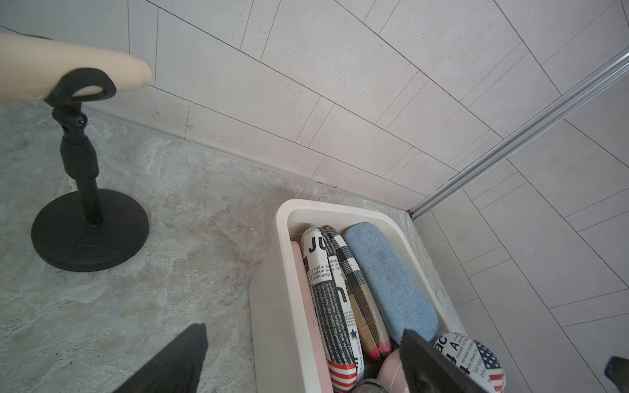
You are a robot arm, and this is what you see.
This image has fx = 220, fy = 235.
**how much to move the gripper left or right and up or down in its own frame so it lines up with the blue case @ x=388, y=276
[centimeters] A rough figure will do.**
right by 11 centimeters, down by 13 centimeters

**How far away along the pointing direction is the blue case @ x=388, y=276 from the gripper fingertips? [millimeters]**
164 millimeters

